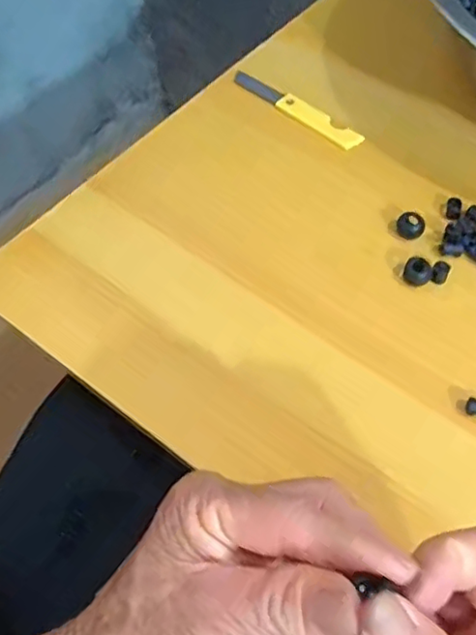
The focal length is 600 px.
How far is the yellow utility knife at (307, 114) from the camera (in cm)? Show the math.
Edge pixels: (236, 72), (357, 145)
Actual size across the view ≈ 10.5 cm
Size in pixels = sqrt((357 - 236)^2 + (145 - 72)^2) = 141 px
Distance = focal length * actual size / size in pixels = 600 * 10.5 / 141 = 44.7 cm
